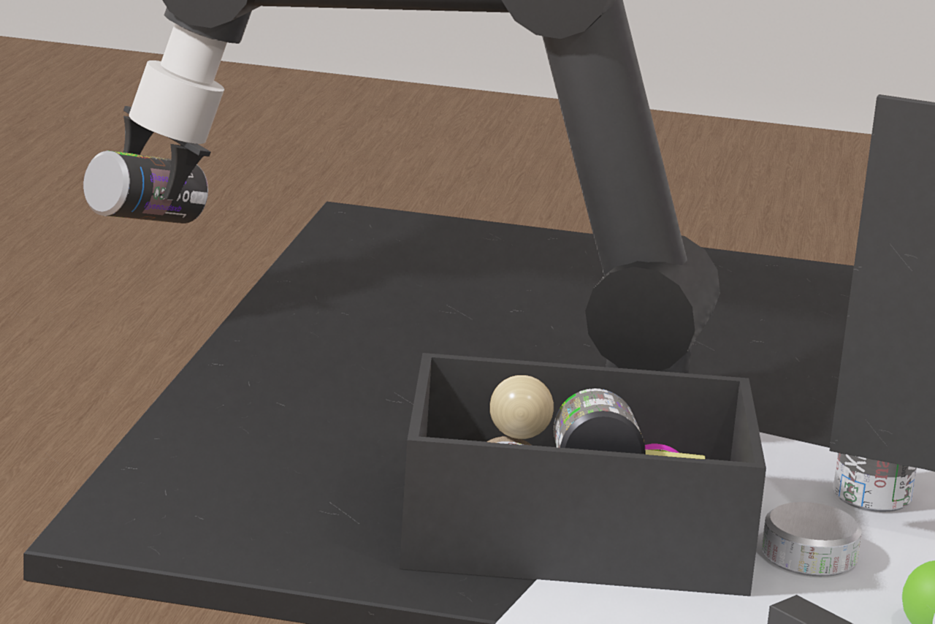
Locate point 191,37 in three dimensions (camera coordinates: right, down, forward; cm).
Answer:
(-27.9, -27.6, 224.1)

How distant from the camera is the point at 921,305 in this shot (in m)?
1.918

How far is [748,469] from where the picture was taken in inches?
72.88

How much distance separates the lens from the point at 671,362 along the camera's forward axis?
6.971 ft

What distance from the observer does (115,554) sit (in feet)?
6.197

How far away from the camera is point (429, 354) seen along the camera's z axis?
2040 millimetres

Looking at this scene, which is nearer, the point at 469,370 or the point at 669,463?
the point at 669,463

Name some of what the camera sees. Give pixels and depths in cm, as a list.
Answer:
- can (142, 188): 225.6 cm

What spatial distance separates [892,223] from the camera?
6.245 ft

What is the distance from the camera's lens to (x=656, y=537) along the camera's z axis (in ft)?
6.157

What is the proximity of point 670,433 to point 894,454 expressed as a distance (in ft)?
0.684

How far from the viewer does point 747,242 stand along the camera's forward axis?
5.365 metres

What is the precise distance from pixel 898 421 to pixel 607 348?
312mm

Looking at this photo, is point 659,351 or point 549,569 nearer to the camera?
point 549,569

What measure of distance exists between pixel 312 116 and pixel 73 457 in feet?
7.723

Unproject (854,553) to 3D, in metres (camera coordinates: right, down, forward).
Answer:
(0.338, 0.211, 1.942)

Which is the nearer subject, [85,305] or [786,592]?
[786,592]

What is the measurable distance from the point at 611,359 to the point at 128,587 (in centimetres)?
53.5
